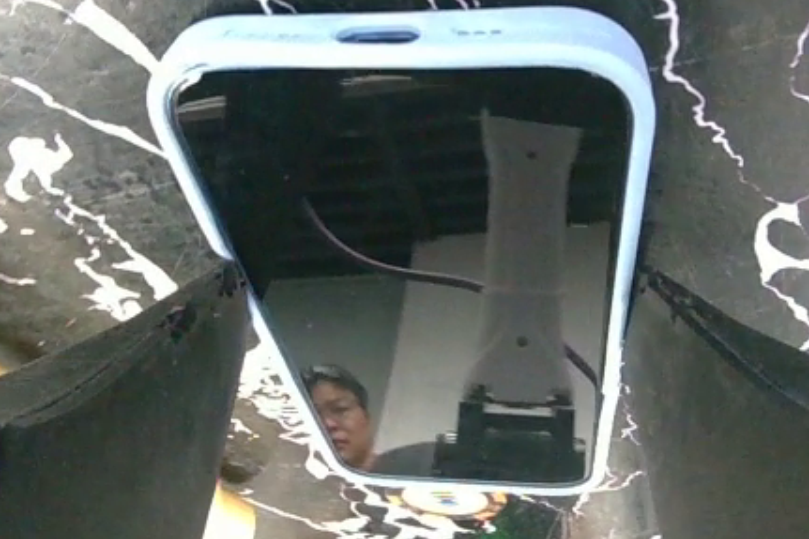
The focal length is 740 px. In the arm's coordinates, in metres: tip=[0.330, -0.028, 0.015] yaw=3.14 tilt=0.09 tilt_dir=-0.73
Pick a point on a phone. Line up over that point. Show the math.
Phone: at (417, 183)
Going straight down, the gripper lands at: (434, 279)
Error right in the image ≈ -0.002 m
Error up in the image ≈ 0.035 m
Image right, in the arm's axes = (cos(yaw), sin(yaw)) = (cos(3.14), sin(3.14)) = (-1.000, 0.002)
Image up, in the arm's axes = (-sin(yaw), cos(yaw)) = (-0.002, -1.000)
Move = error right × image right + error up × image up = -0.002 × (-1.000, 0.002) + 0.035 × (-0.002, -1.000) = (0.002, -0.035) m
Target = tip + move = (0.330, -0.028) + (0.002, -0.035) = (0.332, -0.063) m
Distance to move = √(0.002² + (-0.035)²) = 0.035 m
Lined up already (within 0.02 m)? 0.035 ≥ 0.02, so no
